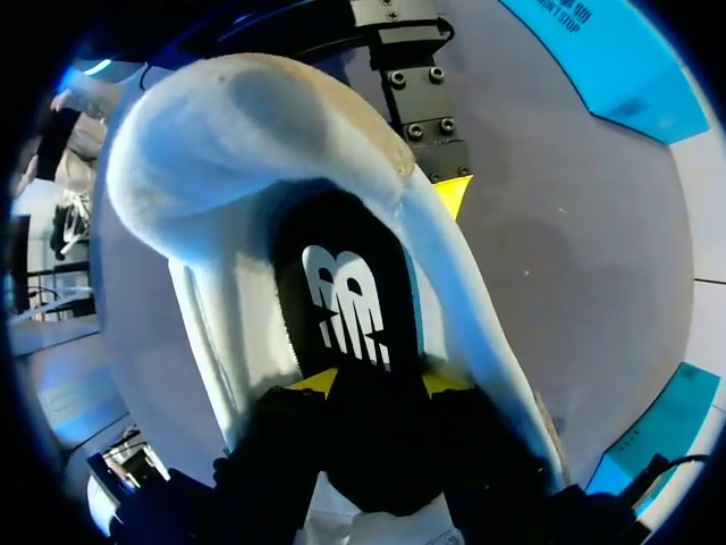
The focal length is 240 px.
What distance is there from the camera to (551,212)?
4.99 inches

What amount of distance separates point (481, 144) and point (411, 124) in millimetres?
88

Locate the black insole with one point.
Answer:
[347,295]

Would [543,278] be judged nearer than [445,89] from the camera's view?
No

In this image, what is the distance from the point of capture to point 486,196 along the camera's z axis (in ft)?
0.420

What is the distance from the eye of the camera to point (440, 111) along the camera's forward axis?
6.5 cm

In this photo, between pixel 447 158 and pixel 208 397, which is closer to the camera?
pixel 447 158

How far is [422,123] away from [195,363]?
0.703ft

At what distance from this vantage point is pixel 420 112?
6.5 centimetres

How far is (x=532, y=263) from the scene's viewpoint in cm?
13.0

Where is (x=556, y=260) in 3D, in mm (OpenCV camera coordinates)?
(120, -12, 129)

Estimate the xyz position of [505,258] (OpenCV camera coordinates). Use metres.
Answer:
(0.076, -0.013, 0.130)

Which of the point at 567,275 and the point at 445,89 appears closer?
the point at 445,89

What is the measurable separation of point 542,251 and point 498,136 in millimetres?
82

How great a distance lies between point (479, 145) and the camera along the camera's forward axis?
0.412 feet

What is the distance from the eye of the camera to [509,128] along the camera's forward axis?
12.4 cm

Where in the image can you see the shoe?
(228,137)

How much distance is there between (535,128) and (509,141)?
0.110 ft

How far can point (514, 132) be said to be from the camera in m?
0.124
